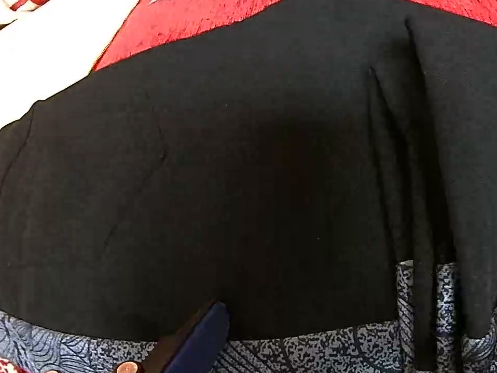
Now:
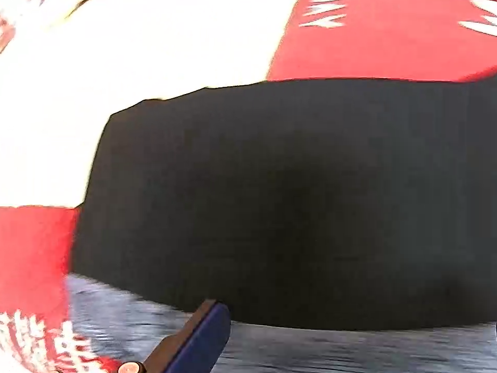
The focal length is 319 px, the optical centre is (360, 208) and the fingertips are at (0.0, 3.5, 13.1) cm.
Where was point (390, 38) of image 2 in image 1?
out of view
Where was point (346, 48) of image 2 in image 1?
[169, 16]
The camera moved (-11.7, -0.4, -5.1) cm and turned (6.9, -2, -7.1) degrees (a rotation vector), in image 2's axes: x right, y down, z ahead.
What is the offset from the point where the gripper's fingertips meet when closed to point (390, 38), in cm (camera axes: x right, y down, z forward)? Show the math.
Same point in image 1: out of view, so can't triangulate
Depth: about 27.8 cm
Right of the camera: about 2.9 cm
Down from the camera: about -16.4 cm
Offset = (right, down, depth) - fingertips = (2.9, -16.4, 27.8) - (0.0, 3.5, 13.1) = (2.9, -19.9, 14.7) cm
Between the fingers? no
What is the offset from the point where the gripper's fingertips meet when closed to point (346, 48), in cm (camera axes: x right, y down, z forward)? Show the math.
Same point in image 1: (169, 16)
Lens distortion: too large to triangulate
Depth: about 26.5 cm
Right of the camera: about -1.3 cm
Down from the camera: about -14.5 cm
Offset = (right, down, depth) - fingertips = (-1.3, -14.5, 26.5) - (0.0, 3.5, 13.1) = (-1.3, -18.0, 13.4) cm
Between the fingers? no
